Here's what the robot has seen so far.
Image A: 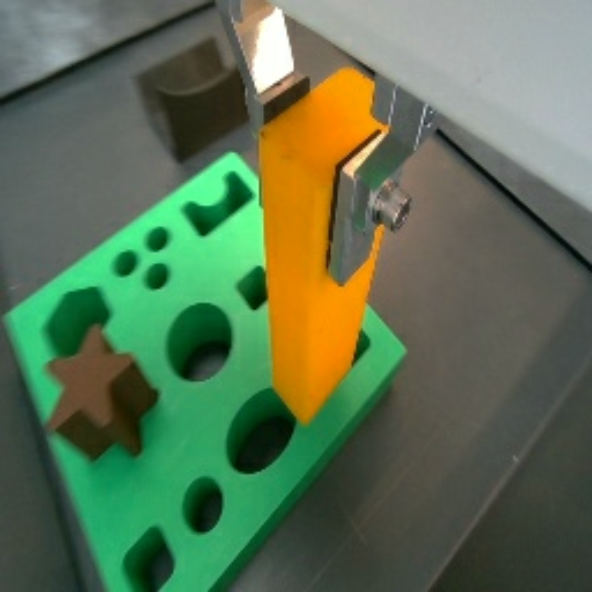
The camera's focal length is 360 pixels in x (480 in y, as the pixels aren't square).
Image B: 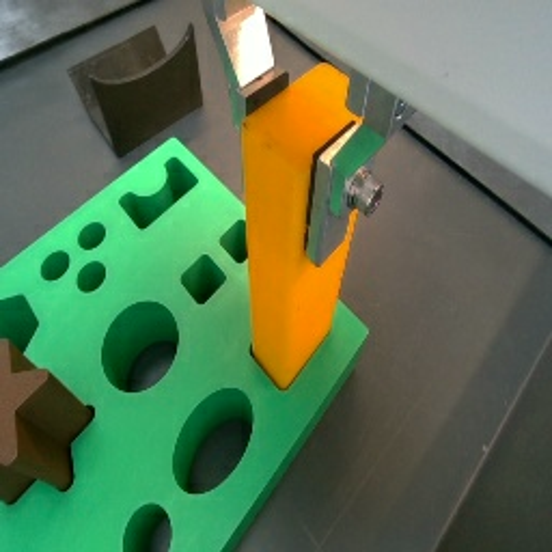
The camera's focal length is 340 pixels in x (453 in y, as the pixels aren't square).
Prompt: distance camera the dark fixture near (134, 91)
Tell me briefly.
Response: Looks like 361 millimetres.

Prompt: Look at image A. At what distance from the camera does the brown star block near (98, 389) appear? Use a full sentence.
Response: The camera is 213 millimetres from the brown star block near (98, 389).

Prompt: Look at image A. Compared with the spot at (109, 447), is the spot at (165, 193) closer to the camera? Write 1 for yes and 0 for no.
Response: 0

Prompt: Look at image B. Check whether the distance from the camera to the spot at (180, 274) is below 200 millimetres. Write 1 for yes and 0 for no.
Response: 0

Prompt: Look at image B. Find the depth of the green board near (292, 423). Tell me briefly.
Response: The camera is 212 millimetres from the green board near (292, 423).

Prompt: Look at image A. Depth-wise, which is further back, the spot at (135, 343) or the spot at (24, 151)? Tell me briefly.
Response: Looks like the spot at (24, 151).

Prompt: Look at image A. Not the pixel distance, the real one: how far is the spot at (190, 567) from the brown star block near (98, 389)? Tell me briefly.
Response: I'd say 98 millimetres.

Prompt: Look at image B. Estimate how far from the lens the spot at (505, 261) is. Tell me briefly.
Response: Approximately 332 millimetres.

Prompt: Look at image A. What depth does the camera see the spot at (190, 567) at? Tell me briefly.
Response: It's about 219 millimetres away.

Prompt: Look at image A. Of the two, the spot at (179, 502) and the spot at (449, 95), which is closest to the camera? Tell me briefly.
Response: Pretty sure it's the spot at (449, 95).

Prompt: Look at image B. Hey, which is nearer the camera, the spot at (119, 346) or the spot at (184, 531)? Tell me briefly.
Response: Closer: the spot at (184, 531)

